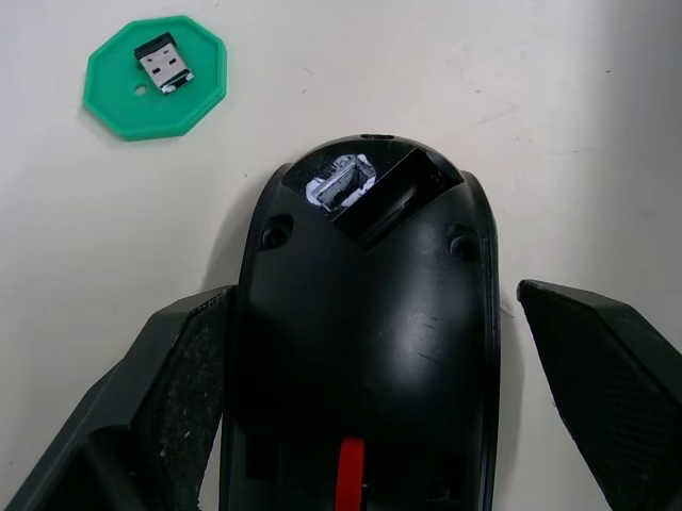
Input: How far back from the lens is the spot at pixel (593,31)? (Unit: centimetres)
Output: 14.0 centimetres.
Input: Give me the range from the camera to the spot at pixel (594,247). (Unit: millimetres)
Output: 115 millimetres.
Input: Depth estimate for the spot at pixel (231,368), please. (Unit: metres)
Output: 0.086 metres.
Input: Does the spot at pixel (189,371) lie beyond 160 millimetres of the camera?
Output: No.
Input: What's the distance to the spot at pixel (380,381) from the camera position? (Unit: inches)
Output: 3.2 inches.
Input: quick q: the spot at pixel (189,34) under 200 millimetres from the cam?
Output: Yes.
